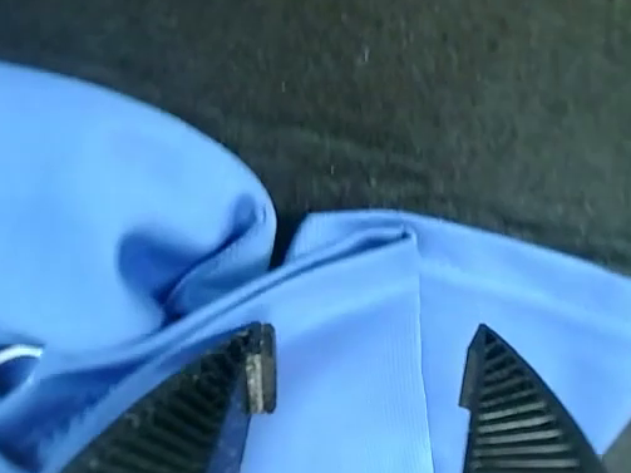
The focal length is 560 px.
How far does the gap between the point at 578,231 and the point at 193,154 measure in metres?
0.097

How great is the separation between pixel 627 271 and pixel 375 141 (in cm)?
7.4

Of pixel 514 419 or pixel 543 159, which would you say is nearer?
pixel 514 419

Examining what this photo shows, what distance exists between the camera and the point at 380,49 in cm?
12.6

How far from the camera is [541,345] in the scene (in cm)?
14.4

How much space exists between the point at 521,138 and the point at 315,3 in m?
0.056

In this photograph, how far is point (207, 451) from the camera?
0.301 ft

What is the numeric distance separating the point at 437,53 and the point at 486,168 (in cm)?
3.0

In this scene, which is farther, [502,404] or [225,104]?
[225,104]

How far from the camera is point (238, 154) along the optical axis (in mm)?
137

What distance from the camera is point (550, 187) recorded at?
0.139m

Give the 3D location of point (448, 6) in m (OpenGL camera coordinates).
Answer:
(0.028, 0.048, -0.121)

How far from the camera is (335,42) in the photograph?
12.5 centimetres

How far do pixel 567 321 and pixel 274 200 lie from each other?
8.0 centimetres

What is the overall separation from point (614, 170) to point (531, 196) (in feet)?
0.064

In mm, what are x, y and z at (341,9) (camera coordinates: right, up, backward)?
(6, 48, -122)

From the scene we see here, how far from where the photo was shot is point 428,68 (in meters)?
0.127

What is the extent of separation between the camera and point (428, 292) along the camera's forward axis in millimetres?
141

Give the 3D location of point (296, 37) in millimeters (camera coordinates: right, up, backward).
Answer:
(-4, 43, -125)

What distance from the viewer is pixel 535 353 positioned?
5.67 inches
